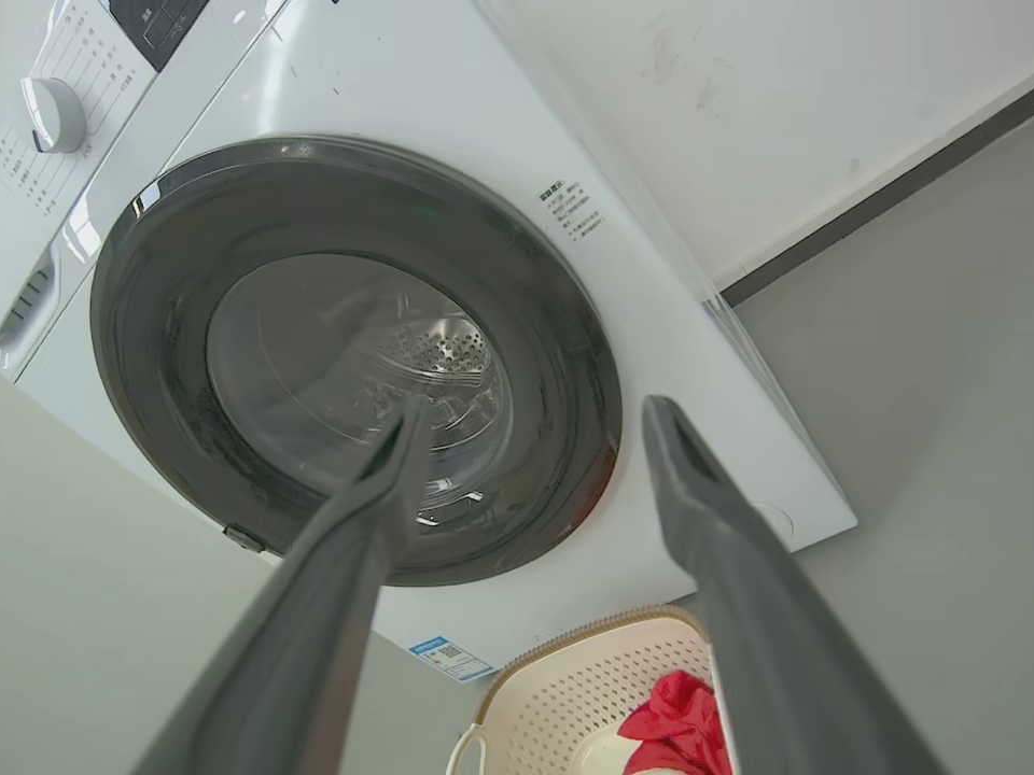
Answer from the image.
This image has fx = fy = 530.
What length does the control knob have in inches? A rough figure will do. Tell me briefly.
Probably 2 in.
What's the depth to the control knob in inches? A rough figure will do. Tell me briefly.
It's roughly 15 in from the lens.
